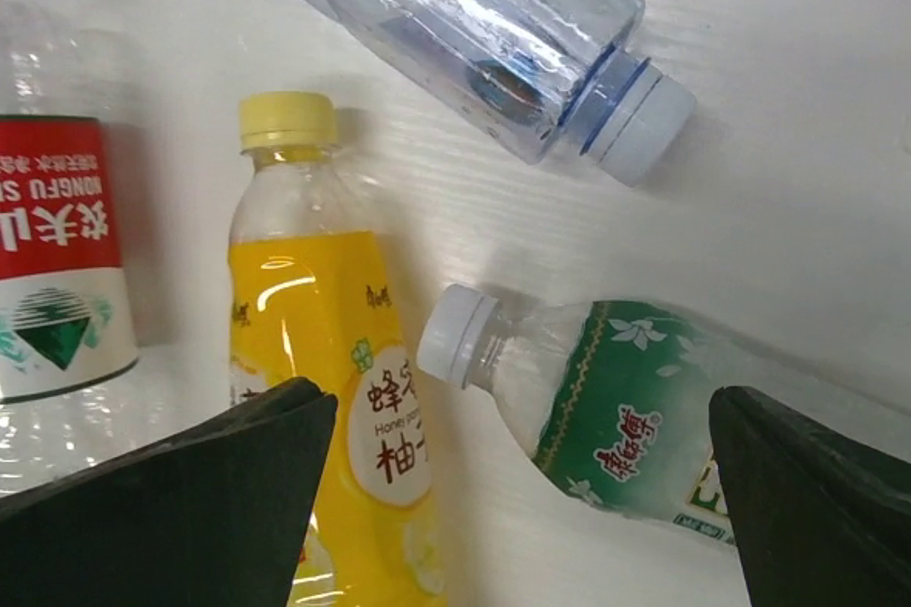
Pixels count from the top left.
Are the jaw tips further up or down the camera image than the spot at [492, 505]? Up.
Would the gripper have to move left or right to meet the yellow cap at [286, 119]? Left.
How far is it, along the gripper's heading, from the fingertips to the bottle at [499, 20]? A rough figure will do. Approximately 11 cm.
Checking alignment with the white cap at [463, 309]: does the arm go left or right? Left.
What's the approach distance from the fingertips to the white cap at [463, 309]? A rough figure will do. Approximately 5 cm.
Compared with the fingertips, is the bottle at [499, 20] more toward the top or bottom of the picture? Top.
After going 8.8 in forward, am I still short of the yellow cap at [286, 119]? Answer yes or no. No.
